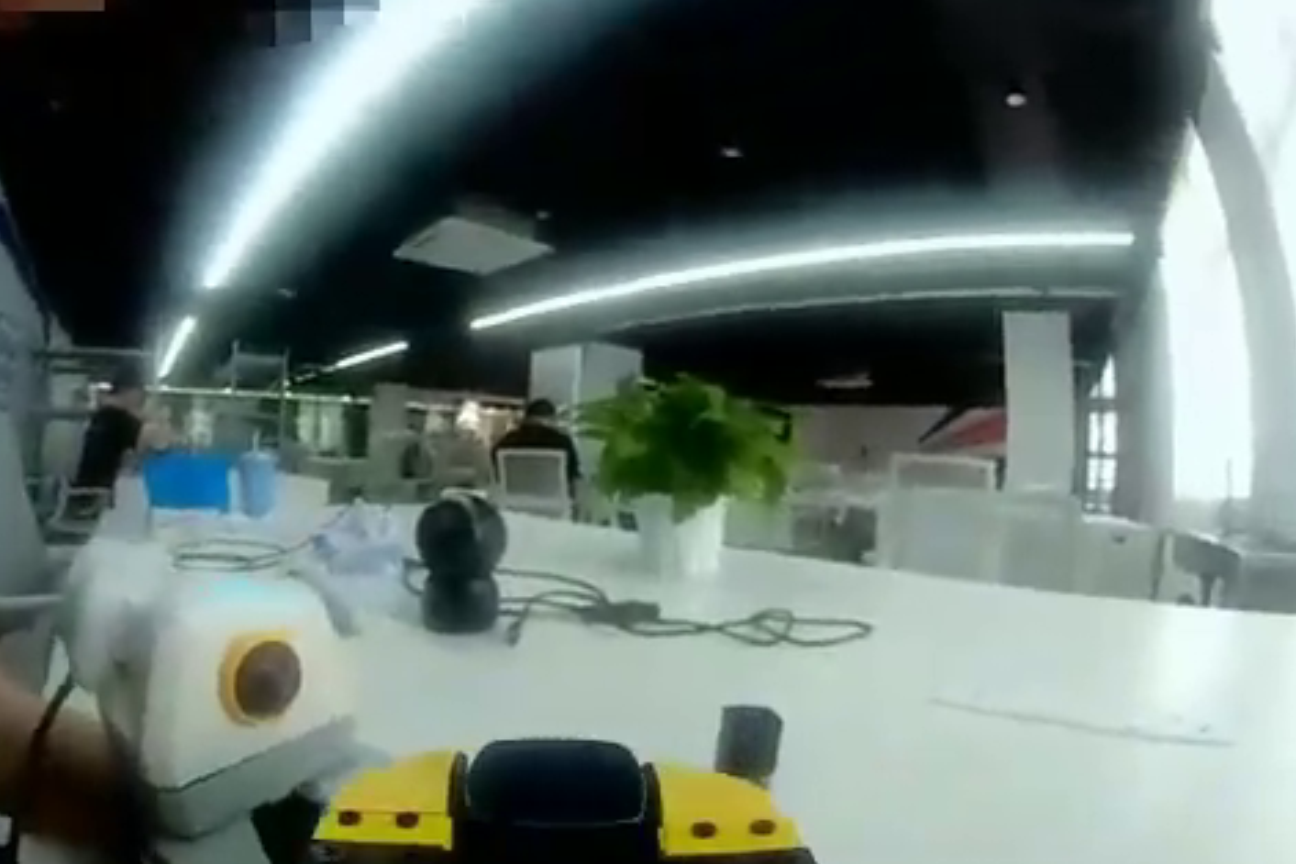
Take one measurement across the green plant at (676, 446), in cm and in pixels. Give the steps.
Real size ≈ 29.8 cm
Edge pixels: (599, 462), (783, 425)
Size in pixels = √((783 - 599)² + (462 - 425)²) = 188 px
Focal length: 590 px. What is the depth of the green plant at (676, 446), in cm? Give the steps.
Distance from the camera = focal length × real size / size in pixels = 590 × 29.8 / 188 = 93.5 cm
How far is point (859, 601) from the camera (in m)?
0.78
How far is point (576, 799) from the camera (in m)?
0.09
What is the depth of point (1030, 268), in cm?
329.7
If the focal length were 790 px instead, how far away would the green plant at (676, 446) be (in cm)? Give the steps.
Distance from the camera = focal length × real size / size in pixels = 790 × 29.8 / 188 = 125.2 cm
